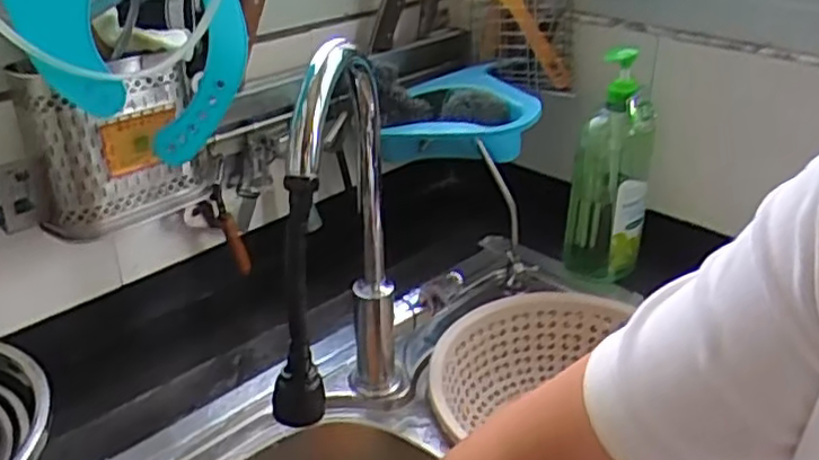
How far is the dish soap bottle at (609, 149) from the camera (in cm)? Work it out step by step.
Opposite edges: (626, 47), (597, 280)
Physical size ~ 29.5 cm
Size in pixels = sqrt((626 - 597)**2 + (280 - 47)**2) = 235 px
Focal length ~ 760 px
Depth = focal length * physical size / size in pixels = 760 * 29.5 / 235 = 95.4 cm
